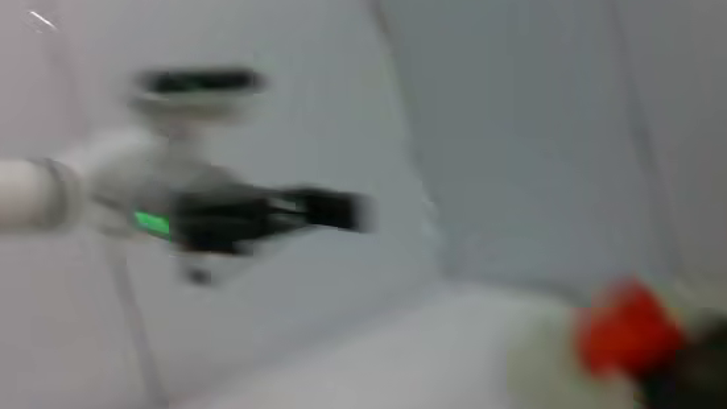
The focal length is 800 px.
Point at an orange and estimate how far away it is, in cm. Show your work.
Pixel: (627, 330)
Endpoints: (584, 364), (663, 307)
Apparent size = sqrt((663 - 584)^2 + (364 - 307)^2) = 97 px
Actual size: about 8.3 cm
Distance from the camera = focal length * actual size / apparent size = 800 * 8.3 / 97 = 68.5 cm
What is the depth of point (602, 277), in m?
0.913
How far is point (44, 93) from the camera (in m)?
0.893
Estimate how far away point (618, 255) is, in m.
0.884
